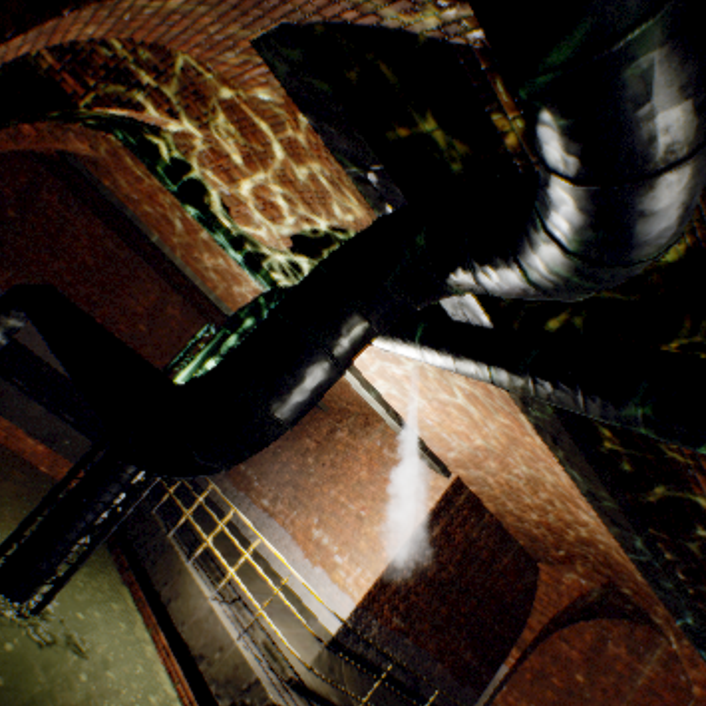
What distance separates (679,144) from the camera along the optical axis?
81.0 inches

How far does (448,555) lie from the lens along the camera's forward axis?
12.4 metres

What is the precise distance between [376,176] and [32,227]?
14.8 meters

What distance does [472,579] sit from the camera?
12.9 m

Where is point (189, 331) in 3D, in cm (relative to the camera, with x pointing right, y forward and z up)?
(-481, 1923, 56)

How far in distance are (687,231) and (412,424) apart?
7957mm

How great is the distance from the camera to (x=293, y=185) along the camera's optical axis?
23.6 ft

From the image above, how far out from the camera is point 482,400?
28.0ft

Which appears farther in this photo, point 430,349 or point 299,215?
point 299,215

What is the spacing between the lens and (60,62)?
722cm

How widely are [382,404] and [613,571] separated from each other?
5.19 m

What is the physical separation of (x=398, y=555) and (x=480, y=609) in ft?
9.56

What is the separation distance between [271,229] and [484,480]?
6142mm

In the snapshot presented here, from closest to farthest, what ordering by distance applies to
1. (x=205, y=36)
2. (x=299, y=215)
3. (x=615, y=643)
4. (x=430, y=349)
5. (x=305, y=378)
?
(x=305, y=378) → (x=205, y=36) → (x=430, y=349) → (x=299, y=215) → (x=615, y=643)

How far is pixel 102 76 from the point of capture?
7.25m

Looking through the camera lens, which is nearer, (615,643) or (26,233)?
(615,643)

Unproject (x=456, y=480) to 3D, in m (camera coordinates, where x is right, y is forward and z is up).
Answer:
(2.03, 12.13, -2.51)

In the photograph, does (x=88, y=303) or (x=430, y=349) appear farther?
(x=88, y=303)

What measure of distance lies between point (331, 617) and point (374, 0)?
1061 centimetres

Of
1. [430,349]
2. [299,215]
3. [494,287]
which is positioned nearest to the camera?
[494,287]

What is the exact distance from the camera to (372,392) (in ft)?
35.6

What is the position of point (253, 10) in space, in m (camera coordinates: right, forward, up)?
(-0.55, 3.79, 1.92)

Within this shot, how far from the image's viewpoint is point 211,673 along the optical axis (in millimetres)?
9125
